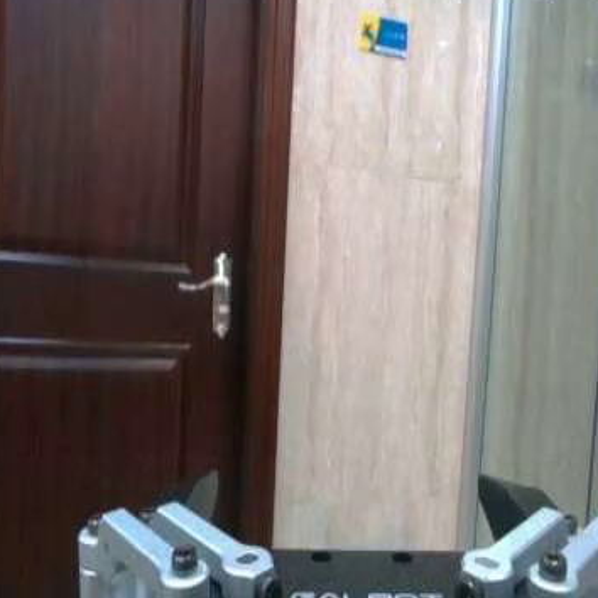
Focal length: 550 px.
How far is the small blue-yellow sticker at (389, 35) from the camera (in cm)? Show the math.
True size: about 11.7 cm
Endpoints: (361, 30), (407, 39)
Size in the image = sqrt((407 - 361)^2 + (39 - 30)^2) = 47 px
Depth = focal length * true size / size in the image = 550 * 11.7 / 47 = 136.9 cm
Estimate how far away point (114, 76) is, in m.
1.22
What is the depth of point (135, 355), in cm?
127.0
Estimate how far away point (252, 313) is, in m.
1.24
